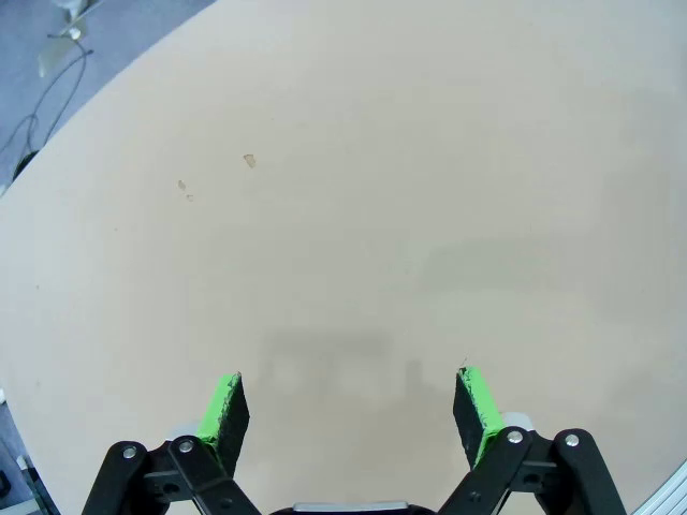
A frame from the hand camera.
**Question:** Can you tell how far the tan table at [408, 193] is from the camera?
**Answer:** The depth is 25.9 centimeters.

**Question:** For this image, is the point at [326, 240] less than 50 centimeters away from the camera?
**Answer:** yes

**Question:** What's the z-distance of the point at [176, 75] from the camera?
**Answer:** About 29.2 centimeters from the camera.

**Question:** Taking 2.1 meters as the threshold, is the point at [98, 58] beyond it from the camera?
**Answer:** no

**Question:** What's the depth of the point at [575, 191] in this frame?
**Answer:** It's about 24.5 centimeters away.

